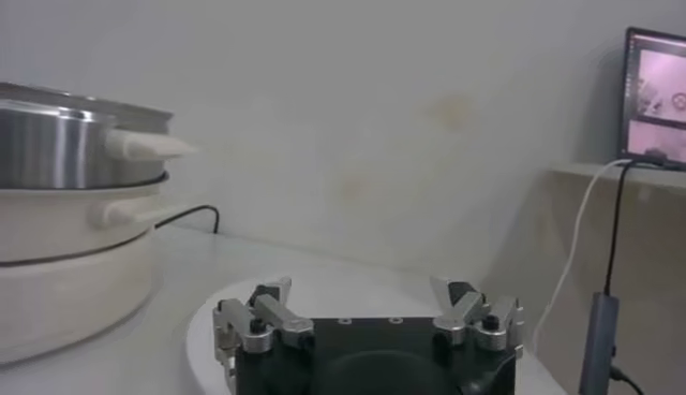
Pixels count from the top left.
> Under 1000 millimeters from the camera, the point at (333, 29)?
Yes.
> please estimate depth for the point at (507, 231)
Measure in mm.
687 millimeters.
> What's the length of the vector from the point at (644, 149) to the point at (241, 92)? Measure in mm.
696 millimeters.
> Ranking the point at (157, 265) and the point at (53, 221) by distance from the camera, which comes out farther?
The point at (157, 265).
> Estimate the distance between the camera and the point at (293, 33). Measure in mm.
638 millimeters.
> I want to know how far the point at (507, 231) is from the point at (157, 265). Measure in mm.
615 millimeters.
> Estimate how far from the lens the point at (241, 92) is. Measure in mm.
657 millimeters.
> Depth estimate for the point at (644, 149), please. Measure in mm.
574 millimeters.
